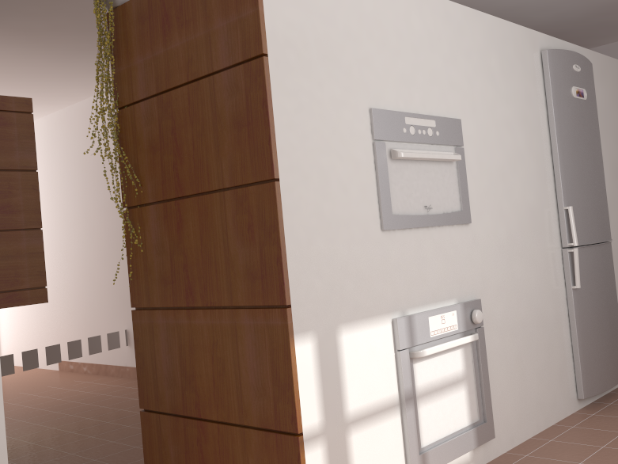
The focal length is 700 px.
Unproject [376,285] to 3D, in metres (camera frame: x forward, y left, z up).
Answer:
(2.53, -0.24, -0.19)

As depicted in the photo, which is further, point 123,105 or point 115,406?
point 115,406

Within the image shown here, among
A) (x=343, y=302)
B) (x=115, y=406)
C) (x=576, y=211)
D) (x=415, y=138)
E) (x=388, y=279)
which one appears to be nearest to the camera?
(x=343, y=302)

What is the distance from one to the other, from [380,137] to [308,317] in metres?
0.76

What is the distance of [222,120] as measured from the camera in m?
2.38

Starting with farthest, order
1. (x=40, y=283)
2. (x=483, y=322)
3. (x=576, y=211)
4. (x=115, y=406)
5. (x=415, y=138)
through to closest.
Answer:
1. (x=115, y=406)
2. (x=40, y=283)
3. (x=576, y=211)
4. (x=483, y=322)
5. (x=415, y=138)

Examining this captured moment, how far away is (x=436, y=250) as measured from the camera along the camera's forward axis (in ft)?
9.25

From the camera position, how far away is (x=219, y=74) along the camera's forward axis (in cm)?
238

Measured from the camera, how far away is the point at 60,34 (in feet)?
15.0

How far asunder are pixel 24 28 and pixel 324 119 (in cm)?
286

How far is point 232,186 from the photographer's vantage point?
2.36 meters

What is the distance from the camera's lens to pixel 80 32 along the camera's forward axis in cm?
456

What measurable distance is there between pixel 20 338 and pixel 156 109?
576cm

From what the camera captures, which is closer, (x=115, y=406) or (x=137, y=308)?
(x=137, y=308)

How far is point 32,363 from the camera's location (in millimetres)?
5237

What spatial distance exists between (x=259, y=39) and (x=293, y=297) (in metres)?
0.82

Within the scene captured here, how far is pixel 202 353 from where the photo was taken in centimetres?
252

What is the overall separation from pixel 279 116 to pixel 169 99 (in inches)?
21.5

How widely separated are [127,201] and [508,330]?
1765mm

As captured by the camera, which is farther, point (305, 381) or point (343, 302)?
point (343, 302)

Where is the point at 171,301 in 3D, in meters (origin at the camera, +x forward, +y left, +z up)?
(2.64, 0.51, -0.26)

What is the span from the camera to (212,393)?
249 centimetres

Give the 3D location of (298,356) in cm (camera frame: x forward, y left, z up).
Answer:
(223, 3, -39)
